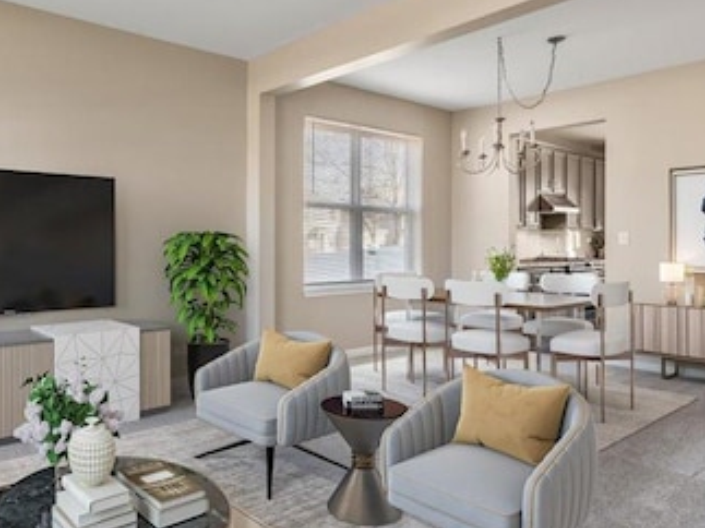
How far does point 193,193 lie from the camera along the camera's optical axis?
500 centimetres

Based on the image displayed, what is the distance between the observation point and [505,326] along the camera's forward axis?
551 centimetres

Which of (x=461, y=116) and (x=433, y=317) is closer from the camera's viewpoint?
(x=433, y=317)

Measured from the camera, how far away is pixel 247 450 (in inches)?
143

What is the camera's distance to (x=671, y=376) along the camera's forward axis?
20.9ft

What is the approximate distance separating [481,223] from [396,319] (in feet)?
7.89

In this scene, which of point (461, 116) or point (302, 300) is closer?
point (302, 300)

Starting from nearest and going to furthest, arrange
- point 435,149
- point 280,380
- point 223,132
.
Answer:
1. point 280,380
2. point 223,132
3. point 435,149

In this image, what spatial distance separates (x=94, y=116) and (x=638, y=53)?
4.81 meters

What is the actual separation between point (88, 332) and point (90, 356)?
16cm

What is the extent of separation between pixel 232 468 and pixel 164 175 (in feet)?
8.39

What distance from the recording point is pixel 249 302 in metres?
5.41

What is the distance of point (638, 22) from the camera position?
508cm

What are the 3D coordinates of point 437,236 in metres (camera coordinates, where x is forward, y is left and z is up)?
(7.78, -0.97, 0.36)

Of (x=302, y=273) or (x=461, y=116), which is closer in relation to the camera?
(x=302, y=273)

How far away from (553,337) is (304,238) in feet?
7.90

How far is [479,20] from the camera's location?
12.7ft

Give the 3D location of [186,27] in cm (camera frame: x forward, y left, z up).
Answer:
(446, 134, 191)

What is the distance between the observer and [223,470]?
332 cm

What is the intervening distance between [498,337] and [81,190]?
3434mm

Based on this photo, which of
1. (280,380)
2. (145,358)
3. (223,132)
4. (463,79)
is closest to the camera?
(280,380)

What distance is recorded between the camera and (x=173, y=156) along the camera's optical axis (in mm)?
4823

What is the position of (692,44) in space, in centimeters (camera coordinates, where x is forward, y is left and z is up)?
(572, -280, 189)
